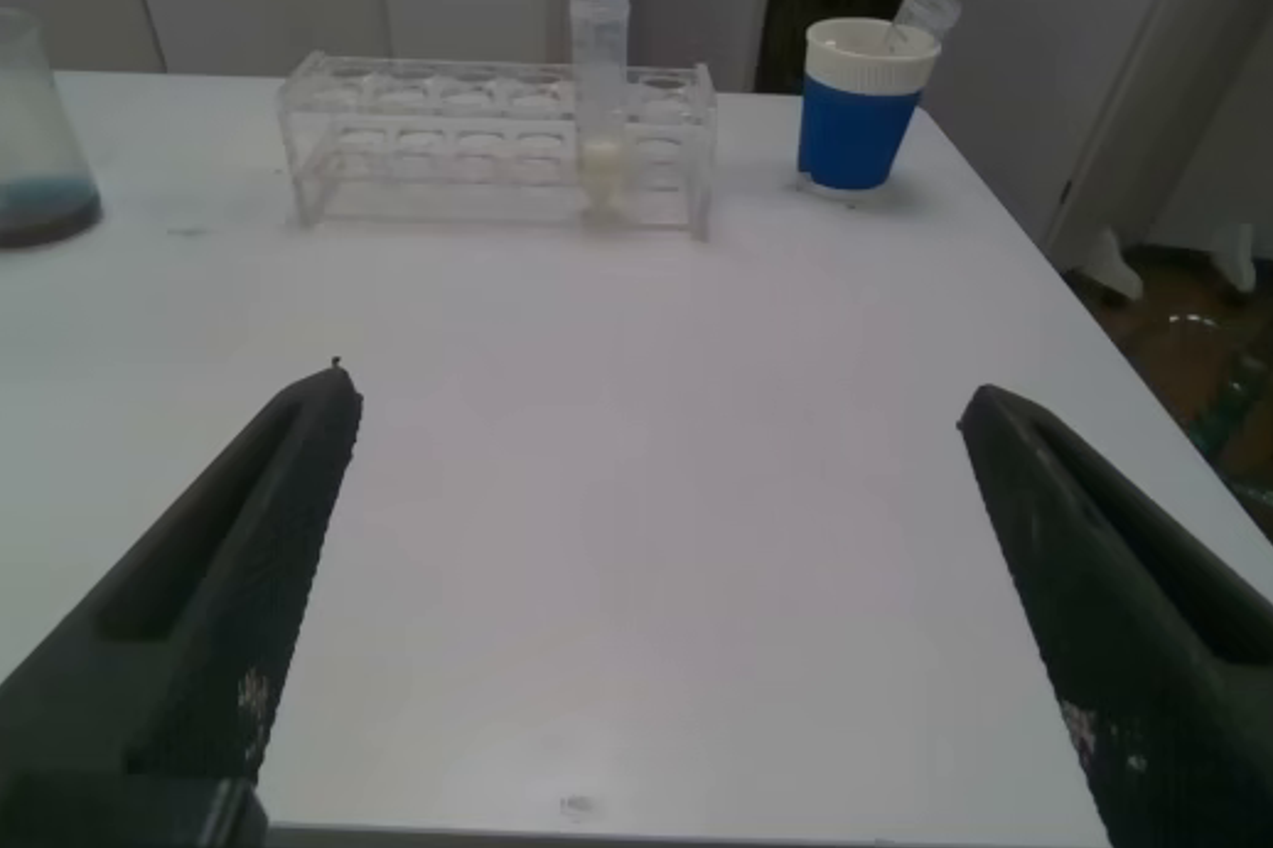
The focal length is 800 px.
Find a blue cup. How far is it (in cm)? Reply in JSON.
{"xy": [871, 74], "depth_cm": 44.8}
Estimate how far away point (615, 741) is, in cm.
23.3
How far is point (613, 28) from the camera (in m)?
0.41
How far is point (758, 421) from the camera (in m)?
0.34
